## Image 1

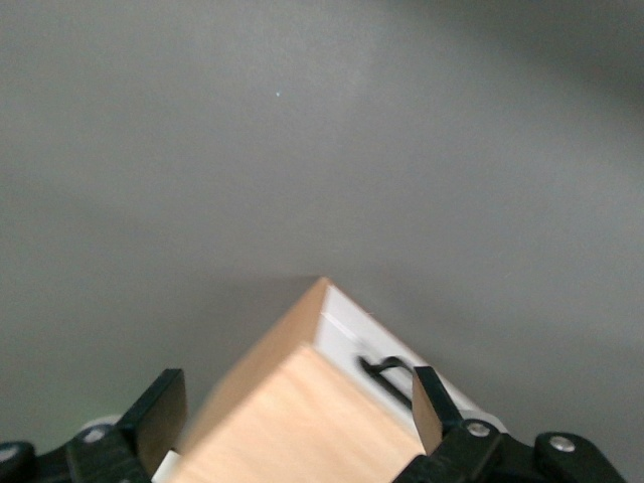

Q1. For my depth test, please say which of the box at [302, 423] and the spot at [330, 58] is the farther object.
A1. the spot at [330, 58]

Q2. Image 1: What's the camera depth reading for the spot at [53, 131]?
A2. 0.545 metres

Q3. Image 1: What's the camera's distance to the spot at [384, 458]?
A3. 0.374 metres

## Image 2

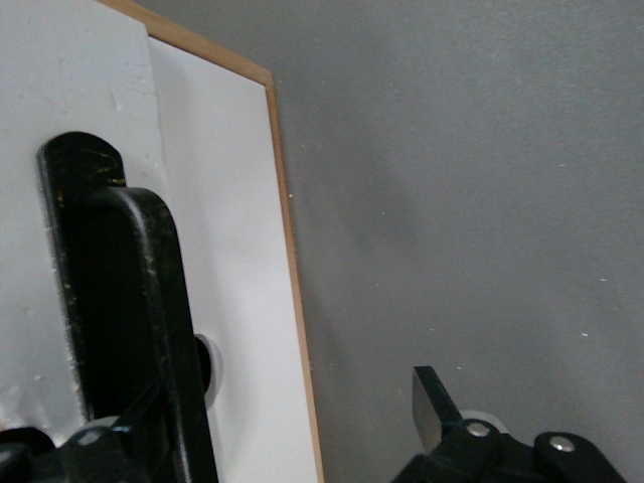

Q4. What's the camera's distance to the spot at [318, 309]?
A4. 0.286 metres

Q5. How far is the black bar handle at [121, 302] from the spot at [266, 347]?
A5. 0.115 metres

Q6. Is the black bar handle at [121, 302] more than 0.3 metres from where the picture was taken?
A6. no

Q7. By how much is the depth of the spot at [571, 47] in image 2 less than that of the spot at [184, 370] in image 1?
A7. 0.417 metres

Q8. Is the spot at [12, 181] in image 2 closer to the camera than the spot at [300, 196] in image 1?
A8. yes

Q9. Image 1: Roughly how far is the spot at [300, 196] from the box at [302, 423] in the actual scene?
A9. 0.290 metres

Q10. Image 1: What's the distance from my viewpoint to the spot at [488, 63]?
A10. 0.481 metres

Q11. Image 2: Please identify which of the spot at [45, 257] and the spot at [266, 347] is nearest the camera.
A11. the spot at [45, 257]

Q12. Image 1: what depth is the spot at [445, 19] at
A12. 0.473 metres

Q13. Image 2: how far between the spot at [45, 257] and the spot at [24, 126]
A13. 0.044 metres

